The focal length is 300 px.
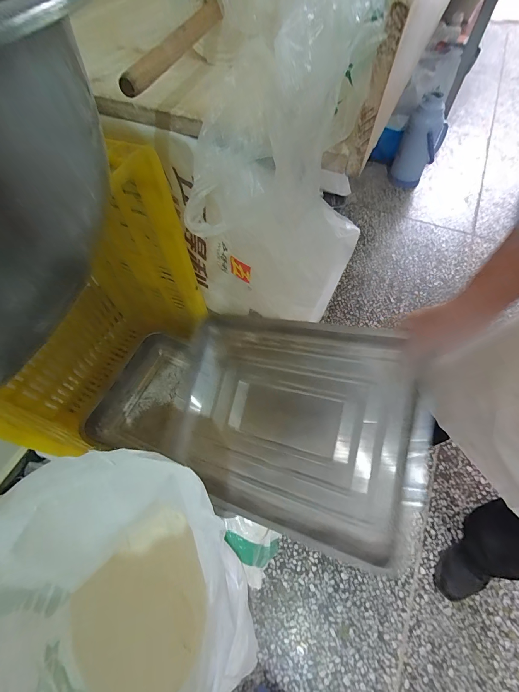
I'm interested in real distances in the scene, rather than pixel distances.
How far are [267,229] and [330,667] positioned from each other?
0.976 m

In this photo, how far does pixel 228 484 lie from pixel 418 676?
2.222ft

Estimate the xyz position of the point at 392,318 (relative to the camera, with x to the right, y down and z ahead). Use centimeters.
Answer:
(52.0, -10.7, 118.6)

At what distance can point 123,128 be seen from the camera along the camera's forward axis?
1.460ft

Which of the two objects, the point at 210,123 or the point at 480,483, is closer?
the point at 210,123

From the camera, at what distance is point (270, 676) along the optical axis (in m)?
0.703

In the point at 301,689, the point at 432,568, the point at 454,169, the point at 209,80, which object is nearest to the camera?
the point at 209,80

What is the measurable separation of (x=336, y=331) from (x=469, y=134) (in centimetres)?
209.4

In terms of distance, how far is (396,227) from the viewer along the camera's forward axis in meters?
1.465

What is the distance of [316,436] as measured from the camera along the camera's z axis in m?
0.521

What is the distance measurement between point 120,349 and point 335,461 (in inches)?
24.23

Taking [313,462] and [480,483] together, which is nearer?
[313,462]

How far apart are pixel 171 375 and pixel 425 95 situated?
167.7 centimetres

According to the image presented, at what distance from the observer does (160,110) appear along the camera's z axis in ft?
1.336

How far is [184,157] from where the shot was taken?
45.3 centimetres

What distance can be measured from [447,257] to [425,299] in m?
0.281

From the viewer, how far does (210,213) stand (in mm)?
369

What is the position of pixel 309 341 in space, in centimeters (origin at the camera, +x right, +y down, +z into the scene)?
(9.1, -0.7, 55.1)

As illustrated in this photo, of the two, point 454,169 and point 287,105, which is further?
point 454,169

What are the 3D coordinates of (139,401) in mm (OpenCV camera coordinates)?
(-280, 129, 709)

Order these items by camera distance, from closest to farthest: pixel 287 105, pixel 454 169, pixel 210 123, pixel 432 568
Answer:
pixel 287 105
pixel 210 123
pixel 432 568
pixel 454 169

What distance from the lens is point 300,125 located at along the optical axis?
0.892 feet

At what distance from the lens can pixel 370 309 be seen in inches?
48.09
